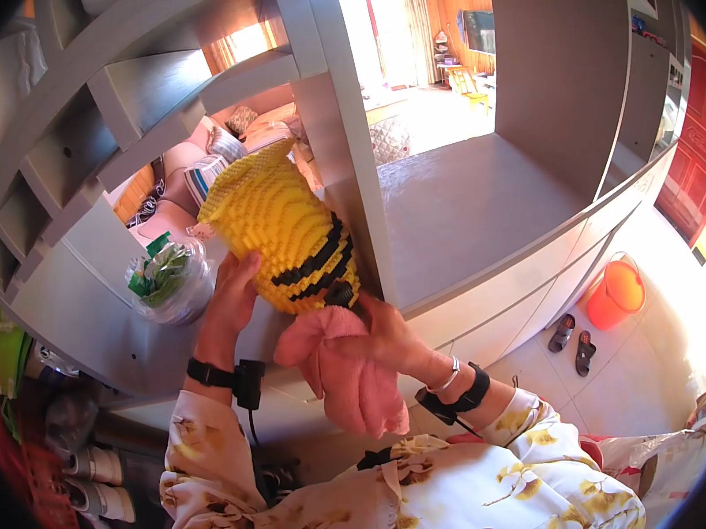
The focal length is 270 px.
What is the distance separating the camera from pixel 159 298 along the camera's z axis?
1.149ft

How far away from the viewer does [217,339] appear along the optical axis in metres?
0.290

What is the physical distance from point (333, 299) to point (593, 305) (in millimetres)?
1619

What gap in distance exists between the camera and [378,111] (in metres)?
1.811

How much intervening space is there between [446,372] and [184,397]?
309 mm

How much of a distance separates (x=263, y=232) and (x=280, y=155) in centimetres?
9.4

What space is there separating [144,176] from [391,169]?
1.636 meters

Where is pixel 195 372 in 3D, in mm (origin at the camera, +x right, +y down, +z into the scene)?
(-190, 133, 270)

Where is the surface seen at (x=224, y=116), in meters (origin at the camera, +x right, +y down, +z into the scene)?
(-1.704, -1.937, 2.898)

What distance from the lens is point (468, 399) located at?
0.899 ft

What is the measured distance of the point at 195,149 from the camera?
170.4 centimetres

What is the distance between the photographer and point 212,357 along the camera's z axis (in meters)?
0.285

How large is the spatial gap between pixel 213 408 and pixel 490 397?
331mm

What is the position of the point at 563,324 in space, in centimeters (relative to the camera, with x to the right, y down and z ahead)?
(119.9, 36.2, 118.2)

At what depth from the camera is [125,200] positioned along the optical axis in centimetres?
106.8

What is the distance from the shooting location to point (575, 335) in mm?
1137

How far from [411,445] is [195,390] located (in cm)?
38.2

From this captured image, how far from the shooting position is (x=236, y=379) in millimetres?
305
